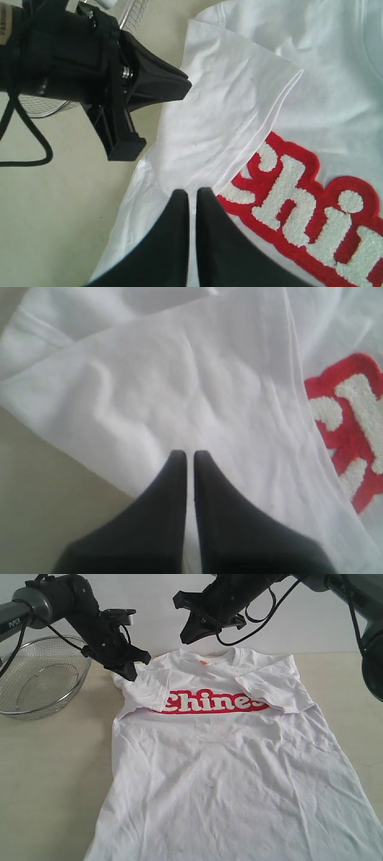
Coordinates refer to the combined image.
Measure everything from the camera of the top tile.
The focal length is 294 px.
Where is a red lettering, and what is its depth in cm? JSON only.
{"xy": [299, 203], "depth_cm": 25.0}
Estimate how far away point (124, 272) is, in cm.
6.5
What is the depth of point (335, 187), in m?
0.241
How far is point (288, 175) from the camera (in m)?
0.260
